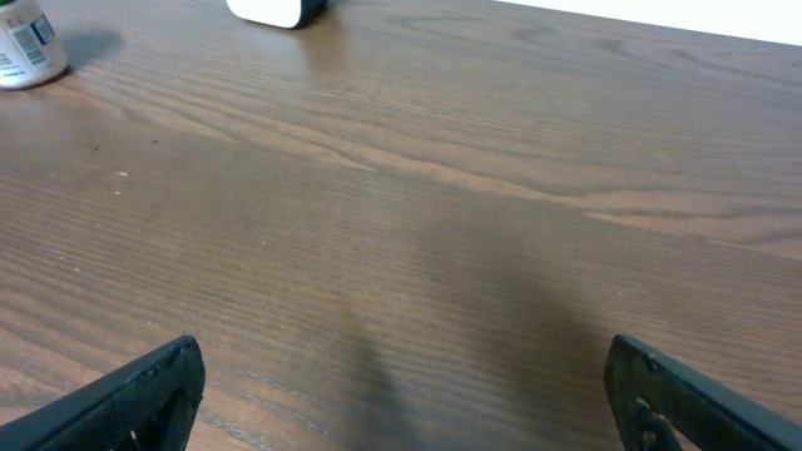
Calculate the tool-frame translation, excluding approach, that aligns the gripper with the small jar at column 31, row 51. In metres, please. left: 0.296 and up: 0.062
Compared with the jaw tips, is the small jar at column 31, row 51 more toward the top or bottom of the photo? Top
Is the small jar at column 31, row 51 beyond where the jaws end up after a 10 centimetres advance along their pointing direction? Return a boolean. True
